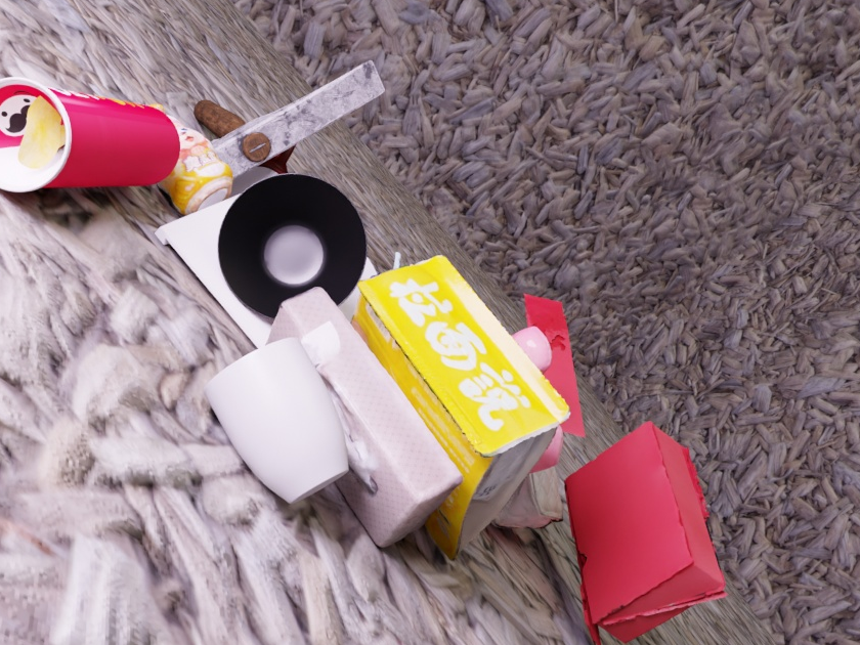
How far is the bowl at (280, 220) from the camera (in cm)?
80.1
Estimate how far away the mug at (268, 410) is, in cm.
61.9
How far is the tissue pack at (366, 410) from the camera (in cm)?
68.4
